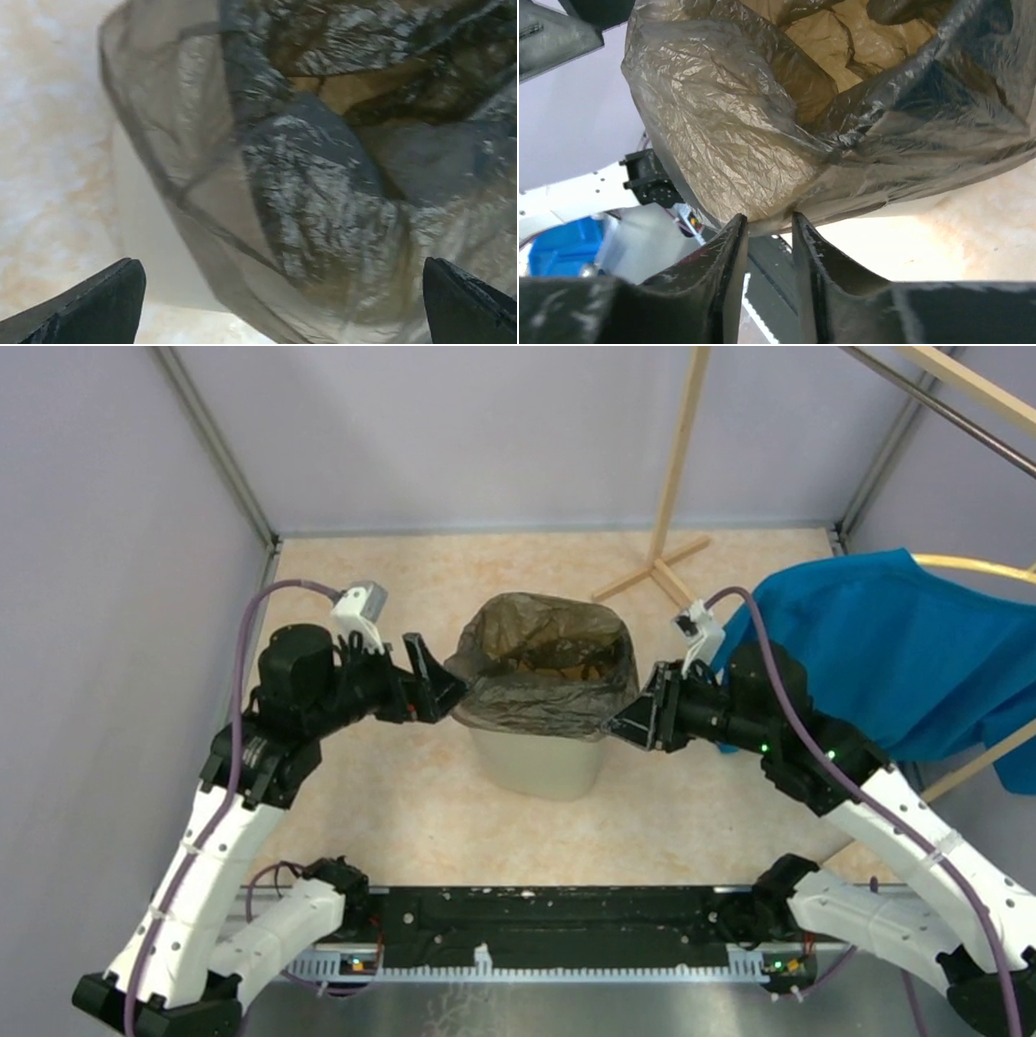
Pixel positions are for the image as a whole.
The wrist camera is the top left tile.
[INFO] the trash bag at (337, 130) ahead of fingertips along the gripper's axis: 0.06 m.
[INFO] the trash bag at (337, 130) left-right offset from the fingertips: 0.02 m right.
